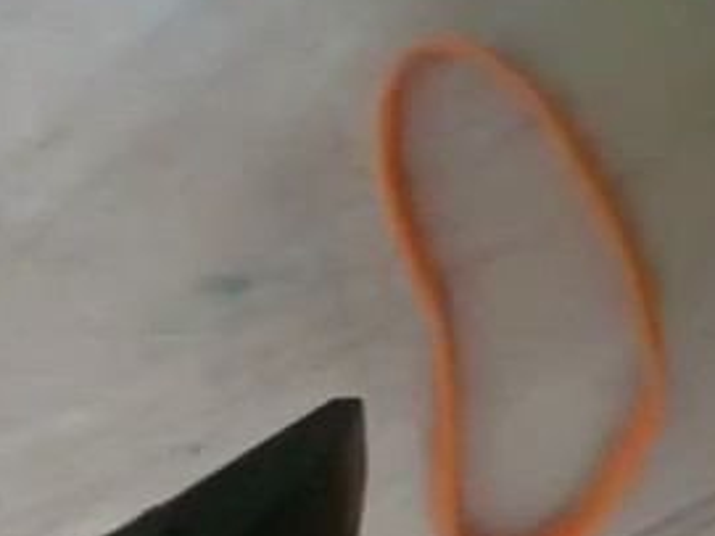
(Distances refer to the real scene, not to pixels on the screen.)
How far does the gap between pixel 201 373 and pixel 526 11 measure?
0.221ft

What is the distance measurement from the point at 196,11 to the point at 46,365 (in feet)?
0.18

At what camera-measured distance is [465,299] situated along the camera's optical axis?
4.48 inches

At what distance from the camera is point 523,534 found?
0.413ft

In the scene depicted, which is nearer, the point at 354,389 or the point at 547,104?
the point at 547,104

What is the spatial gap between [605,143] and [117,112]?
6.2cm

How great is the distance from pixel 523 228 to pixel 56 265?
0.06 metres

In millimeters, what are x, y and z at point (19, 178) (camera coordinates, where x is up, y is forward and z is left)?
(12, 121, 43)

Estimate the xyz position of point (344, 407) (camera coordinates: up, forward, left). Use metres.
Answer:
(-0.017, 0.104, 0.001)

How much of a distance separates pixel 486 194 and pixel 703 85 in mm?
30

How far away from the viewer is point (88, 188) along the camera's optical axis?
119 mm

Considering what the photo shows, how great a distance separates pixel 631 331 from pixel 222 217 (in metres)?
0.06

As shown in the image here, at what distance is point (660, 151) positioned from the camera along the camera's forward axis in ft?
0.33

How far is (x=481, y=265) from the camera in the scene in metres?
0.11

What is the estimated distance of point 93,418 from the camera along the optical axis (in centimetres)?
13.3

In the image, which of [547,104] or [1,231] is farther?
[1,231]

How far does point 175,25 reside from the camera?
0.11m

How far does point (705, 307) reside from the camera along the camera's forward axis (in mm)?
108

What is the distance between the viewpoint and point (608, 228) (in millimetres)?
105

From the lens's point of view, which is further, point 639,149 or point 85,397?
point 85,397

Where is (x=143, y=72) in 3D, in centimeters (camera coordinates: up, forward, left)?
(2.4, 11.2, 2.6)
